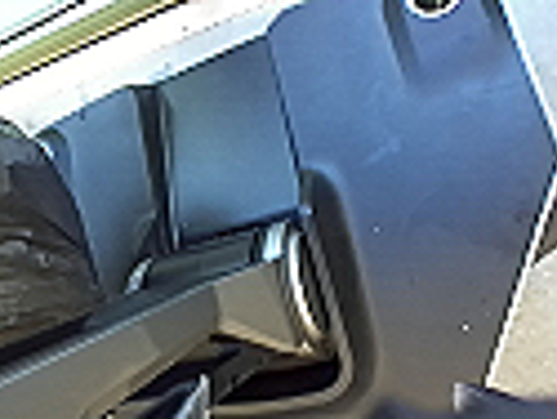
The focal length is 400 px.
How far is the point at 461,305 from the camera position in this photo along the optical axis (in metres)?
0.373

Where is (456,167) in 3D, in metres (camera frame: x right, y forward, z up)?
(0.172, 0.390, 0.041)

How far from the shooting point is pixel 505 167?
0.374 meters

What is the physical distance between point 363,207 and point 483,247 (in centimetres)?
11.6

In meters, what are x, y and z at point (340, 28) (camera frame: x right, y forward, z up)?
(0.069, 0.448, 0.201)

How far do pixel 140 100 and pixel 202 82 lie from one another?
9.5 centimetres

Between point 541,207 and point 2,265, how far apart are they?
42.9 centimetres

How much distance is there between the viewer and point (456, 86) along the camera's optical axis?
0.398m

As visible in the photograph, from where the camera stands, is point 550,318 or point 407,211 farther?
point 550,318

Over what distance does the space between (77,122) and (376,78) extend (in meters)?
0.430

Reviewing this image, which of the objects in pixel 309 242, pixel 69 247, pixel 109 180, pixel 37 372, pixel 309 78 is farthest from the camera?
pixel 109 180

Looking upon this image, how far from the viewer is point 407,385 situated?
378mm

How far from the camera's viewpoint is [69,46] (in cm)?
87.0

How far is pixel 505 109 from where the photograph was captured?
379mm

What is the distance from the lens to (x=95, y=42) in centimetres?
86.1

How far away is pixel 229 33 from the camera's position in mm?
743

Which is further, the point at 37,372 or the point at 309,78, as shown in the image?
the point at 309,78

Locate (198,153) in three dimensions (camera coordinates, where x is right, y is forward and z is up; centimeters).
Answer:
(-10.9, 54.7, 7.6)

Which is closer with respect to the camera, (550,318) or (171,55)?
(550,318)

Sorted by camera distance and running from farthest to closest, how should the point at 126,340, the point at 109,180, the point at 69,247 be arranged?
the point at 109,180 > the point at 69,247 > the point at 126,340

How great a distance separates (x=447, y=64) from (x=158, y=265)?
0.360 m

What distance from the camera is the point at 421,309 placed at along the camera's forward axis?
15.05 inches

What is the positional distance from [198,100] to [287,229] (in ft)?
0.916
